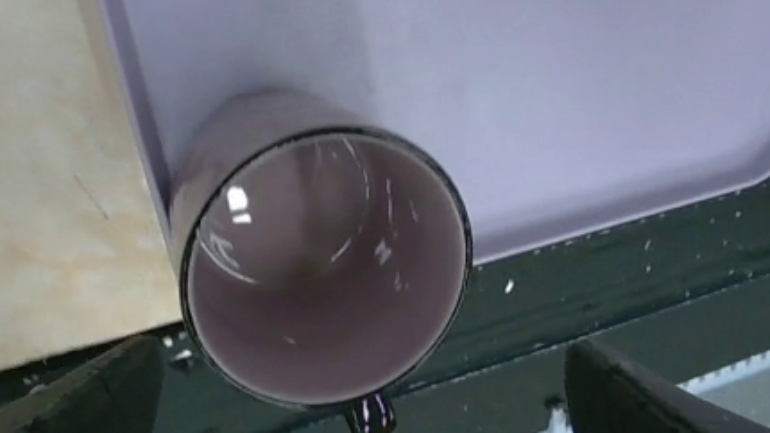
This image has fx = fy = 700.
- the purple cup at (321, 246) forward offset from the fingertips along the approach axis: 10.7 cm.
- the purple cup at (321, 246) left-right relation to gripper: Left.
